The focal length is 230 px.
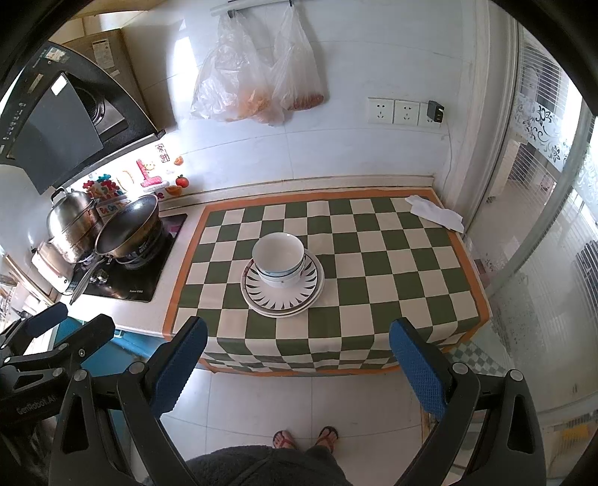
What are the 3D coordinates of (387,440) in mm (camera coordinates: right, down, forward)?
(446, 938, 800)

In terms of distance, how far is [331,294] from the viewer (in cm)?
55.3

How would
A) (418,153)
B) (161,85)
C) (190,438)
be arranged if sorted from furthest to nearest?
(190,438)
(418,153)
(161,85)

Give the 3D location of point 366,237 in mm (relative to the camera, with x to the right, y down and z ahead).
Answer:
(197, -43, 651)

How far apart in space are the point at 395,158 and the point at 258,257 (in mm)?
586

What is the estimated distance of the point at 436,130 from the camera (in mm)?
597

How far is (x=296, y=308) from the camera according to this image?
499 mm

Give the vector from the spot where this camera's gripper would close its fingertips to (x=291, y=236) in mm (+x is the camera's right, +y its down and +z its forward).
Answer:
(-16, -75, 400)

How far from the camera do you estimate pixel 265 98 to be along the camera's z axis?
481mm

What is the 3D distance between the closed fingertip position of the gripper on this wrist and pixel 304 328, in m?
0.398

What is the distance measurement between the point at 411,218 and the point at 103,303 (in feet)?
3.676

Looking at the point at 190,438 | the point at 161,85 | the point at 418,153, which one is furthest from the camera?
the point at 190,438

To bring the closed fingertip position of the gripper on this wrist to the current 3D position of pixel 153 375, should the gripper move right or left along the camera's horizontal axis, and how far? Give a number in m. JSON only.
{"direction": "left", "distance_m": 0.054}

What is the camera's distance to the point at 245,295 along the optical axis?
20.80 inches

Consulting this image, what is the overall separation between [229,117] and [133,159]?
51.2 cm

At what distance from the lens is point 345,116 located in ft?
1.996

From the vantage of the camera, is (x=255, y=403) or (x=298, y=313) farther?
(x=255, y=403)

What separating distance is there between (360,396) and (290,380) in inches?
14.94

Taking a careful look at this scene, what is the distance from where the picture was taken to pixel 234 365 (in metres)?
0.664

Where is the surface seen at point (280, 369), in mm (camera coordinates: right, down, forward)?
(-55, 366, 661)

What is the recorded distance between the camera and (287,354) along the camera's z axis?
0.529m

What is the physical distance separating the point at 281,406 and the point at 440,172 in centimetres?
129.1

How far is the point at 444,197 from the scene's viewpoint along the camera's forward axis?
2.372ft

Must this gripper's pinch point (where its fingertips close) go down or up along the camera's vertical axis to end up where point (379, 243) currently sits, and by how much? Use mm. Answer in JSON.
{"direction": "up", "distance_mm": 64}

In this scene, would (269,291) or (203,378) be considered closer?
(269,291)

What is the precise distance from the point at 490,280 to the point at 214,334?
83.9 centimetres

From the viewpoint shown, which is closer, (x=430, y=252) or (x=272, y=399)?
(x=430, y=252)
